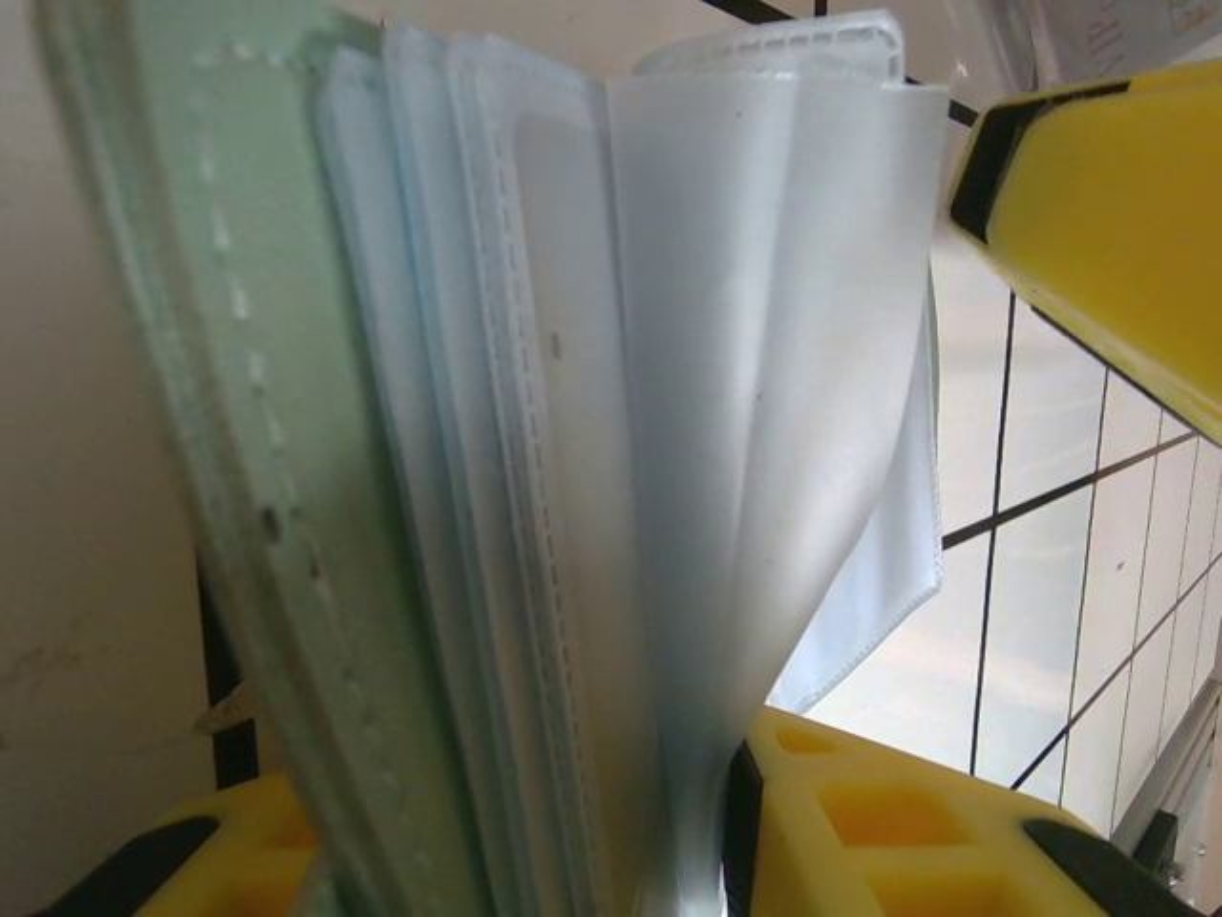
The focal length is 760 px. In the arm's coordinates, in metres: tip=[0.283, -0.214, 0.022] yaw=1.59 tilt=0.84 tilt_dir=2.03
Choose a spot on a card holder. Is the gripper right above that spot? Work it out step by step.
Card holder: at (287, 478)
Going straight down, the gripper lands at: (618, 738)
Error right in the image ≈ -0.041 m
Error up in the image ≈ 0.038 m
Image right, in the arm's axes = (cos(yaw), sin(yaw)) = (cos(1.59), sin(1.59)) = (-0.019, 1.000)
Image up, in the arm's axes = (-sin(yaw), cos(yaw)) = (-1.000, -0.019)
Move = error right · image right + error up · image up = -0.041 · (-0.019, 1.000) + 0.038 · (-1.000, -0.019) = (-0.037, -0.042) m
Goal = tip + move = (0.283, -0.214) + (-0.037, -0.042) = (0.246, -0.256) m
Distance to move = √((-0.037)² + (-0.042)²) = 0.056 m
Lined up (within 0.02 m)? 0.056 ≥ 0.02, so no
